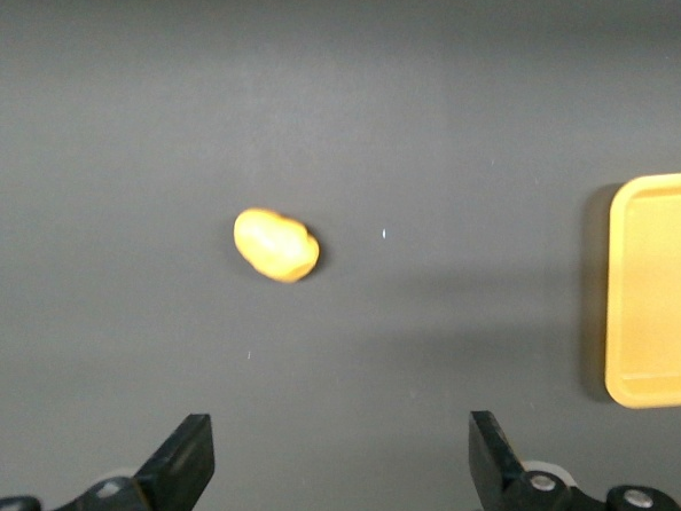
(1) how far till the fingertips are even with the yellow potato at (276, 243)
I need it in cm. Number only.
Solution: 29.9
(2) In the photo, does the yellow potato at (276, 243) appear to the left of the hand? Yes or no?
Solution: Yes.
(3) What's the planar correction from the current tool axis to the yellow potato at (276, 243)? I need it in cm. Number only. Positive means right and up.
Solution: -8.6, 6.8
